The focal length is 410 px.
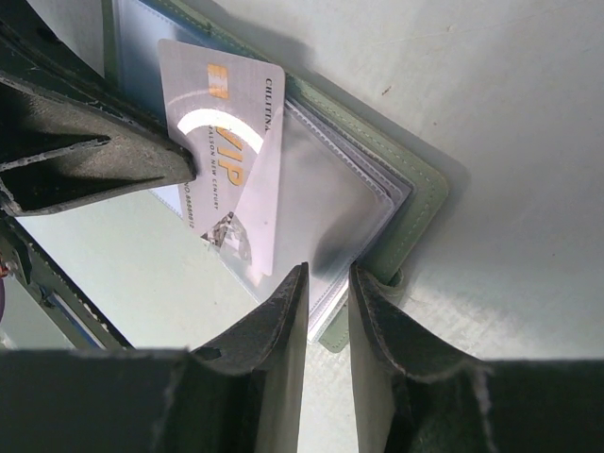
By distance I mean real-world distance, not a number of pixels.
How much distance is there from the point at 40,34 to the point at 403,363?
190 mm

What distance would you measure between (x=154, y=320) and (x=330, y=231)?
0.726 ft

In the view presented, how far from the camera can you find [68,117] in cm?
16.6

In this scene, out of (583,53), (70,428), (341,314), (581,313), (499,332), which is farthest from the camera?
(341,314)

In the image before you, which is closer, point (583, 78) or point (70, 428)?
point (70, 428)

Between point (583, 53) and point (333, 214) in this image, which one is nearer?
point (583, 53)

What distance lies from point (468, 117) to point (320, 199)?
0.182 feet

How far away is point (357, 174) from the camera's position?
0.129 metres

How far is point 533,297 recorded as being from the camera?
0.380 feet

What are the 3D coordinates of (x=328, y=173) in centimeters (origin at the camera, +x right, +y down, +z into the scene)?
(0.9, -1.8, 13.5)

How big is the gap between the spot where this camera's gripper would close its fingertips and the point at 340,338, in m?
0.037

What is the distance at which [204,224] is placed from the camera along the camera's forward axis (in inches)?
7.35

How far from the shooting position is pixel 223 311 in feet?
0.789

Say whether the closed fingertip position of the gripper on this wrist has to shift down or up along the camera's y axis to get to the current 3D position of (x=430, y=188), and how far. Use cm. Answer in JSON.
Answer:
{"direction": "up", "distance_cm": 2.8}

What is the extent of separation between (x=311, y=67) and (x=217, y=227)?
0.270 ft

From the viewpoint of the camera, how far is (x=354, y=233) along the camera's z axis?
0.137 m

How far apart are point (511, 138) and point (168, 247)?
0.202 metres

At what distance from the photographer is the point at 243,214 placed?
16.7 cm

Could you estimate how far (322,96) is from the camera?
131 mm

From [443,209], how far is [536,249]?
1.12 inches

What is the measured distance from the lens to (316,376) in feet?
0.682

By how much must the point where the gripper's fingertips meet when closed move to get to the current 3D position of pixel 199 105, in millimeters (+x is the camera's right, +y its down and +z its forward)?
(-48, -63, 8)

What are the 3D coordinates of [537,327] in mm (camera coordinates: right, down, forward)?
(72, 31, 119)

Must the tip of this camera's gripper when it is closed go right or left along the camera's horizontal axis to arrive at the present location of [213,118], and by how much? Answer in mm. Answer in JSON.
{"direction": "left", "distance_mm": 43}

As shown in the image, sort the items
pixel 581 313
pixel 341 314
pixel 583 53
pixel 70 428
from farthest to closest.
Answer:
1. pixel 341 314
2. pixel 581 313
3. pixel 583 53
4. pixel 70 428

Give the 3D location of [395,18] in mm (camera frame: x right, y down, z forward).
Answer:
(25, -56, 107)
